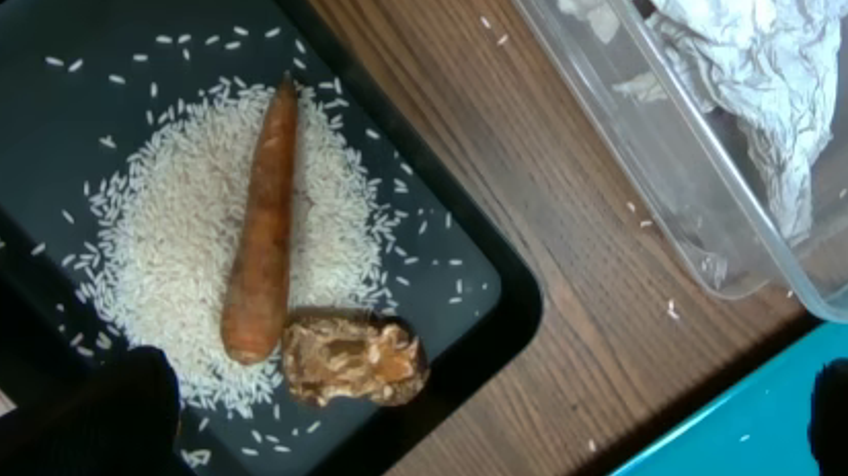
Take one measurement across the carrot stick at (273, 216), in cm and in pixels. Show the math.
Physical size ≈ 11.7 cm
Edge pixels: (244, 364), (297, 100)
Apparent size = √((297 - 244)² + (364 - 100)²) = 269 px
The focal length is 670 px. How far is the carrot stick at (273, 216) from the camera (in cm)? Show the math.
Distance = focal length × physical size / apparent size = 670 × 11.7 / 269 = 29.1 cm
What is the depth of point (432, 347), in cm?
32.6
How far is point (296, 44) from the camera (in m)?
0.31
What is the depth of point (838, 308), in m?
0.25
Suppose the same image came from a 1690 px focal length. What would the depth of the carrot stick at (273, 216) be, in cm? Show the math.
Distance = focal length × physical size / apparent size = 1690 × 11.7 / 269 = 73.5 cm
